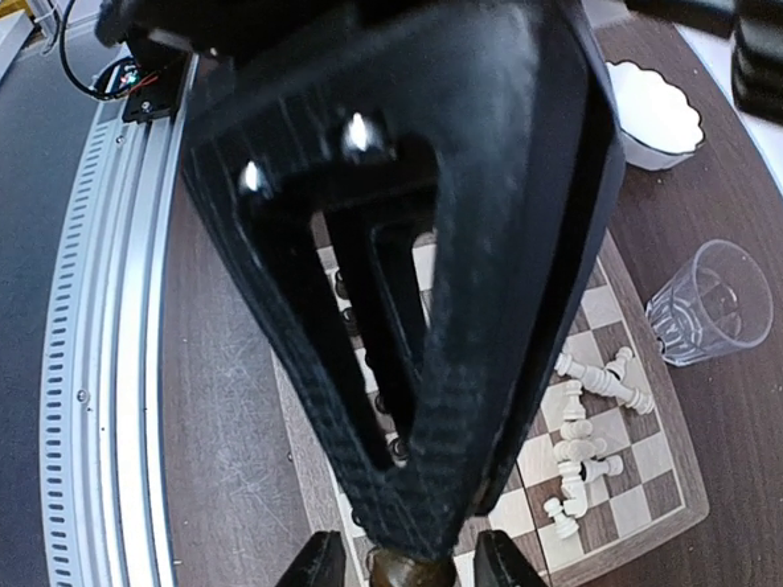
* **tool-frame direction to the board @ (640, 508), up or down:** down
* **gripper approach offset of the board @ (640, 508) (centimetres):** 13
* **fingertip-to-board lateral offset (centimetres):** right: 17
